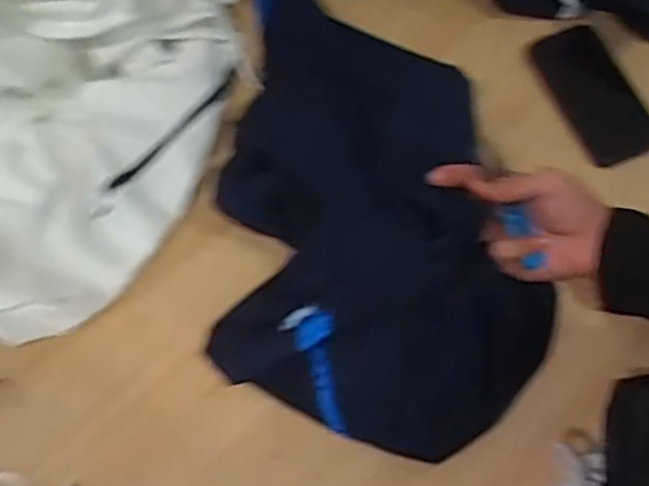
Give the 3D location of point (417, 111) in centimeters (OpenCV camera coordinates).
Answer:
(8.7, -12.3, 67.5)

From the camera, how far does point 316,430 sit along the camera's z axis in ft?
1.96

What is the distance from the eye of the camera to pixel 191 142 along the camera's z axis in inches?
26.98

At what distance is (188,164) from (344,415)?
275mm

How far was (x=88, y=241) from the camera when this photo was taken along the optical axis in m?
0.64

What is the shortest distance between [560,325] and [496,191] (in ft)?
0.43

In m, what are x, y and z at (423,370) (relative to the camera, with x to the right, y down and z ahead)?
(0.078, 0.100, 0.574)

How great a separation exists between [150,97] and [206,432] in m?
0.32

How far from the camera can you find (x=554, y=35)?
0.72 m

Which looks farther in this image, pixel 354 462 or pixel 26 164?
pixel 26 164

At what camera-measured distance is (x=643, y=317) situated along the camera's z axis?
0.61 meters

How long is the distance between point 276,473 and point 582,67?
0.48 m

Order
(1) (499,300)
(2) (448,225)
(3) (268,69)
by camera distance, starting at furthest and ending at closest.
(3) (268,69)
(1) (499,300)
(2) (448,225)

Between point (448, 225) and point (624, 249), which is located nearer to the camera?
point (448, 225)

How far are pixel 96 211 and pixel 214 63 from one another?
0.621 feet

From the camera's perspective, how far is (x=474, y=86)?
71.2 centimetres

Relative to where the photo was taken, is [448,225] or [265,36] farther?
[265,36]

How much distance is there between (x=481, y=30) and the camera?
74.0cm

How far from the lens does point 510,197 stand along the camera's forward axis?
1.941ft

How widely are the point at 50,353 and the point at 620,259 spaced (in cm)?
48.2

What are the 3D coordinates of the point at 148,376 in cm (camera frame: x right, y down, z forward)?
(-14.4, 11.0, 62.0)

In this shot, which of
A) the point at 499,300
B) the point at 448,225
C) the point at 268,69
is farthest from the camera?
the point at 268,69

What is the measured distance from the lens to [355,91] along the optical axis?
2.241ft
